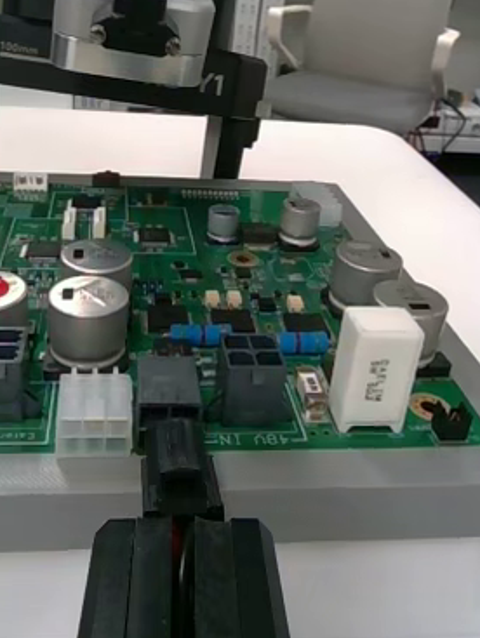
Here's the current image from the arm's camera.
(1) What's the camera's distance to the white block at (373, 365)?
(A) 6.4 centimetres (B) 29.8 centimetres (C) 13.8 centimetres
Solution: C
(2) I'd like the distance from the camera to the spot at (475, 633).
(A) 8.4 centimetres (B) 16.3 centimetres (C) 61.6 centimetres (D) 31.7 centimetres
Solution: B
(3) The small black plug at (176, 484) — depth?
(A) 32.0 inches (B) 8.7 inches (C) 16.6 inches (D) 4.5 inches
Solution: D
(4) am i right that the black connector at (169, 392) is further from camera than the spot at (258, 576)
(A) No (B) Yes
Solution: B
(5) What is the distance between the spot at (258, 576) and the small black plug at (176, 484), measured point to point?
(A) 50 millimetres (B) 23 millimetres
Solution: B
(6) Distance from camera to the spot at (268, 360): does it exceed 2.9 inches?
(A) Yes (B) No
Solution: A
